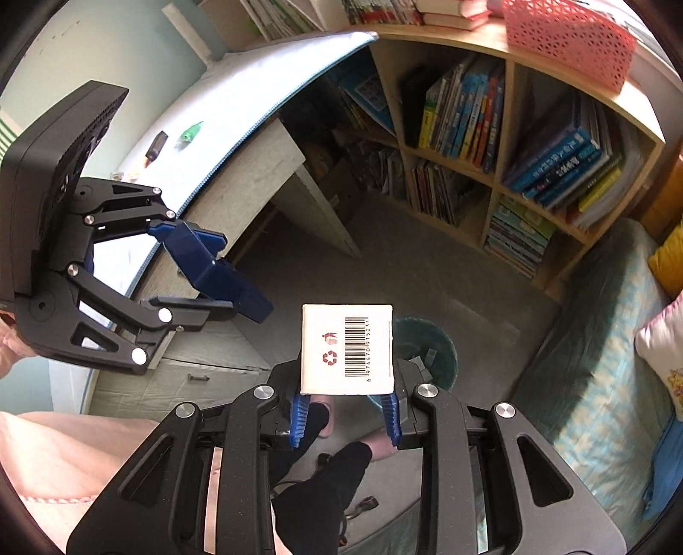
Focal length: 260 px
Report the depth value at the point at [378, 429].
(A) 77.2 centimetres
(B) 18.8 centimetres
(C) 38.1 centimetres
A
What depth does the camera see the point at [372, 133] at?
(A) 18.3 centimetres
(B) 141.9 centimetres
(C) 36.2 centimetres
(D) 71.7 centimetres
D
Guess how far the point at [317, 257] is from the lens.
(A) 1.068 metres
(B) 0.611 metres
A
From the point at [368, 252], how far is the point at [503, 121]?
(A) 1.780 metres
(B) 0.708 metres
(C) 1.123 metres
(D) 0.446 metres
B
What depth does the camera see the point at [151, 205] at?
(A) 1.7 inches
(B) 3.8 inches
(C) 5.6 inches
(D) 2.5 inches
C
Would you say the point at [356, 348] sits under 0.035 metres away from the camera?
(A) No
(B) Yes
A
